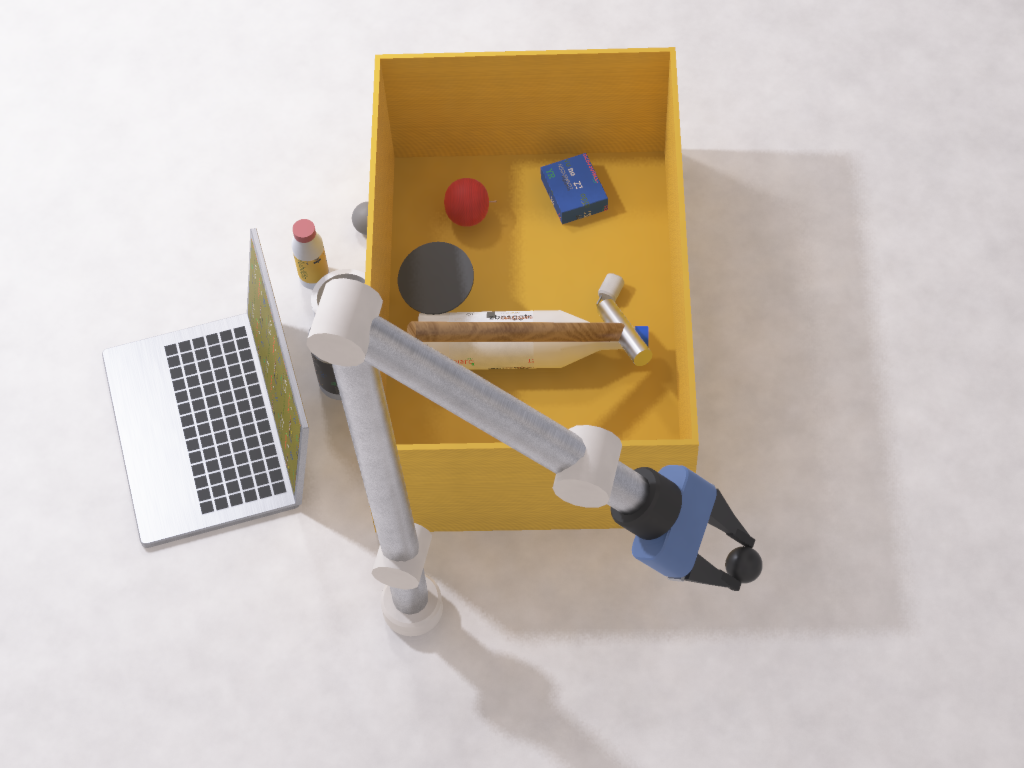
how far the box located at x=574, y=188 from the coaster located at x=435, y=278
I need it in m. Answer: 0.27
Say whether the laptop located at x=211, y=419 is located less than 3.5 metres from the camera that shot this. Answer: yes
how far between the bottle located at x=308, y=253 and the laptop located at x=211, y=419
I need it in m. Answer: 0.26
